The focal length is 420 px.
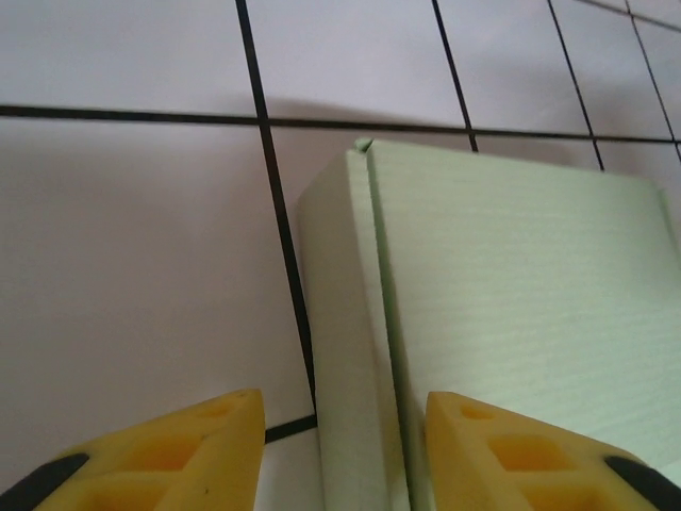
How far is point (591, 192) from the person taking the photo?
0.150 m

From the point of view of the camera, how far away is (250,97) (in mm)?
145

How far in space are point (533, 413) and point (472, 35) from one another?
0.185 m

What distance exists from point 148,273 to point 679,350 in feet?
0.594

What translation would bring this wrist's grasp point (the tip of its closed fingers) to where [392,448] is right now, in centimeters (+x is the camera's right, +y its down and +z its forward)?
(1.1, 0.8, 0.0)

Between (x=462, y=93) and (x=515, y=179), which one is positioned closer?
(x=515, y=179)

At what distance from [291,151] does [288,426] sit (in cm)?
9.0

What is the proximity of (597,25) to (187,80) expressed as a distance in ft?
0.917

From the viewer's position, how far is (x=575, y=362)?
0.124m

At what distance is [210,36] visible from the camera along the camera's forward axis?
0.144 metres

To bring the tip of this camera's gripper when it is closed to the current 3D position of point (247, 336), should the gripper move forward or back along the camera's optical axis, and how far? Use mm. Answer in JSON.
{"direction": "forward", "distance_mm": 33}

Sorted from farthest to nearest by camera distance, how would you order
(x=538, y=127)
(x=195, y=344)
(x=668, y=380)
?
(x=538, y=127) > (x=668, y=380) > (x=195, y=344)

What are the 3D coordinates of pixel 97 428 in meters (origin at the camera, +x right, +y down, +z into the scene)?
(-0.060, 0.043, 0.104)

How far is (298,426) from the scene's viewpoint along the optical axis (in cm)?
12.7

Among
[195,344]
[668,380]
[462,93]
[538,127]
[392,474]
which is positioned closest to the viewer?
[392,474]

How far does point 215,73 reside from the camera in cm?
14.1

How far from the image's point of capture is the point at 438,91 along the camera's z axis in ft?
0.624

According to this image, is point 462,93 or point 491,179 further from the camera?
point 462,93

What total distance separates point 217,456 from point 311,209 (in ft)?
0.274

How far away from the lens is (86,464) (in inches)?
2.42

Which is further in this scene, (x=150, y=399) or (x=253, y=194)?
(x=253, y=194)

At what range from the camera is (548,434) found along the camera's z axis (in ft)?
0.232

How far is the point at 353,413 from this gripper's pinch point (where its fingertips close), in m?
0.014

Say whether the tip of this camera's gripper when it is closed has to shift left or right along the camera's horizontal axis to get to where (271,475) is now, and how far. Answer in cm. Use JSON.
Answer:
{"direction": "left", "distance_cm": 2.1}

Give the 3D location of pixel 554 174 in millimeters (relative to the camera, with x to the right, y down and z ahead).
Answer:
(74, -29, 143)

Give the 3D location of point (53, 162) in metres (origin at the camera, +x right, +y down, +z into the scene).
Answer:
(-0.077, -0.026, 0.113)

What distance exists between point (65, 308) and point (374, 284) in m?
0.079
